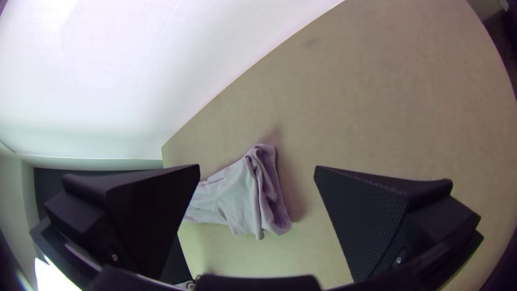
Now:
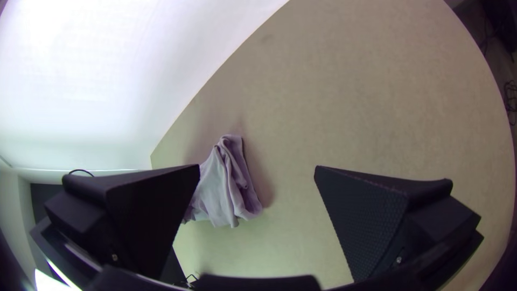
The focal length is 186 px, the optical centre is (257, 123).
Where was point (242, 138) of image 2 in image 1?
[275, 149]
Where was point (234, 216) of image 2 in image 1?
[260, 229]
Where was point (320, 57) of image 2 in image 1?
[373, 75]
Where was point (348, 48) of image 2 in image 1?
[404, 70]
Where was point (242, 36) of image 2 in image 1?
[279, 35]
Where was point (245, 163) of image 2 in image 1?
[277, 175]
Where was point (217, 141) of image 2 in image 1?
[247, 149]
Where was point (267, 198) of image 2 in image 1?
[298, 212]
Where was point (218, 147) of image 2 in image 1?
[249, 157]
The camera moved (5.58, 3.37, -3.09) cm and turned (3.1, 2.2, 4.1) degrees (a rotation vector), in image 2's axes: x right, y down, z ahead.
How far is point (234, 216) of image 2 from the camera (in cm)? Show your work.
Match in image 1: (260, 229)
Lens distortion: too large to triangulate
Estimated depth ≈ 35.6 cm
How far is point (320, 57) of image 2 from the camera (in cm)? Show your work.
Match in image 1: (373, 75)
Lens distortion: too large to triangulate
Estimated depth ≈ 26.2 cm
